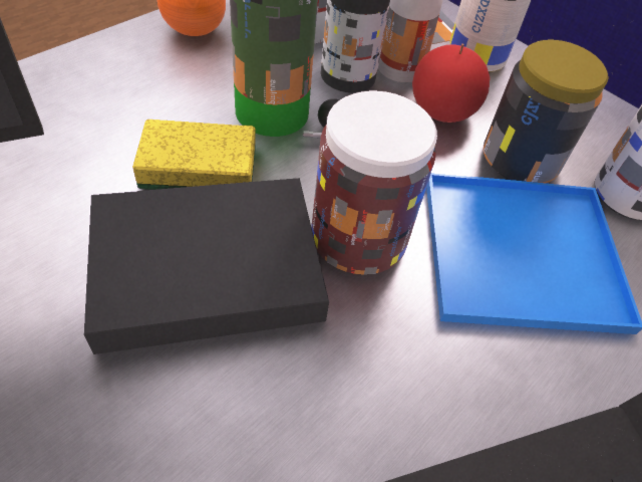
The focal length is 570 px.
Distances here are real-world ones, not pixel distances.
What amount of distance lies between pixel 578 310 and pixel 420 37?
0.33 m

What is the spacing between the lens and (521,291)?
482mm

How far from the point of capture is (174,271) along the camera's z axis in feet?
1.43

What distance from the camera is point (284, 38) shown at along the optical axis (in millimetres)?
494

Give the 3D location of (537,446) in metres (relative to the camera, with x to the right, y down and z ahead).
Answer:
(0.150, 0.143, 0.391)

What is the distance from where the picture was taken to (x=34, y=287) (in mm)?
453

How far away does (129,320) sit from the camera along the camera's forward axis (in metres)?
0.41

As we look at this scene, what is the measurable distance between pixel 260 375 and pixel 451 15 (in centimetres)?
56.1

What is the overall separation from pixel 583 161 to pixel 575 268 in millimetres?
154

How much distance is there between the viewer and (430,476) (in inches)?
14.73

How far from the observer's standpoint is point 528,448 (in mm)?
390

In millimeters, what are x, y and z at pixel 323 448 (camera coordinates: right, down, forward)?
(2, 141, 393)

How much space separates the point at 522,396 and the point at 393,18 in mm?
402

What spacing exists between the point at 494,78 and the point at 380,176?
361mm

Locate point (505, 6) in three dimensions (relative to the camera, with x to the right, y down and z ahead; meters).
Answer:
(0.198, -0.252, 0.608)

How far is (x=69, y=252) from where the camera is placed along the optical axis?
476mm

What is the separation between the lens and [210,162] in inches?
20.17

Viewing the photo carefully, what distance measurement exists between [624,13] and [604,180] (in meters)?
0.47
